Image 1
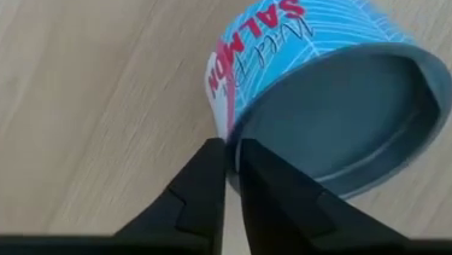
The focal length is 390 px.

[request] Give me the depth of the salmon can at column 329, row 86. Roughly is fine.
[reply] 116 millimetres
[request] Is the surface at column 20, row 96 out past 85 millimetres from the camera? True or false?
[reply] true
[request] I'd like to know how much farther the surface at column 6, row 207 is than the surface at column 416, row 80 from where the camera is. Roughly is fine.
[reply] 82 millimetres
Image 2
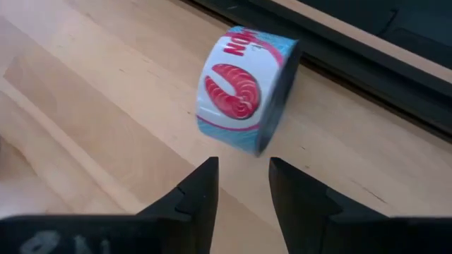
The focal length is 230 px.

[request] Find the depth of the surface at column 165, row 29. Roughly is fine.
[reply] 187 millimetres
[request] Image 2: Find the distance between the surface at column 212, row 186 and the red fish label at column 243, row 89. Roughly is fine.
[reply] 45 millimetres
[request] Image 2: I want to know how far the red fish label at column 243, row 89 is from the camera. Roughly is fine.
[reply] 100 millimetres
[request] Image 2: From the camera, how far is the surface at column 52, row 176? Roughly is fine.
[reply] 203 millimetres
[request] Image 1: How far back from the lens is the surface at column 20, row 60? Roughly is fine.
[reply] 191 millimetres
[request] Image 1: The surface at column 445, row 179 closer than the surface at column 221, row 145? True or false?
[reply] false
